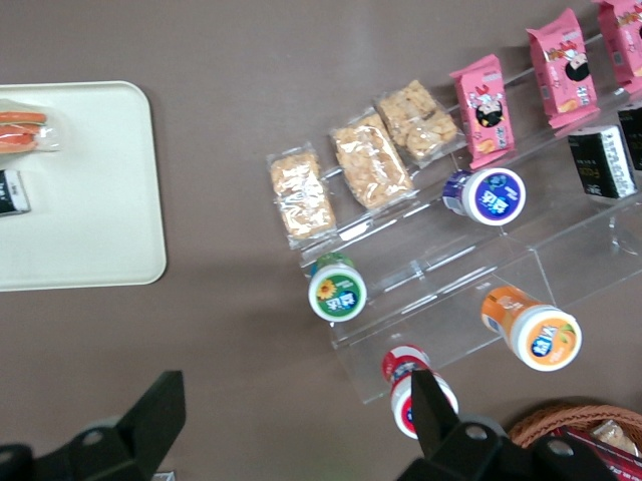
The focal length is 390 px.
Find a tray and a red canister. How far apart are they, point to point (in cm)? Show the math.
Tray: at (99, 180), depth ~ 51.3 cm
Red canister: at (403, 387), depth ~ 33.2 cm
Difference in the image plane ~ 42.4 cm
Depth difference = 51.3 - 33.2 = 18.1 cm
Straight-line distance = sqrt(difference in the image plane**2 + depth difference**2) = sqrt(42.4**2 + 18.1**2) = 46.1 cm
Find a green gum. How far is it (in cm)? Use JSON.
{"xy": [337, 288], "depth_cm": 37.1}
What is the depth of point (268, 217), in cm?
53.0
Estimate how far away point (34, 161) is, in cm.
50.6
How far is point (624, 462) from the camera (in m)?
0.528
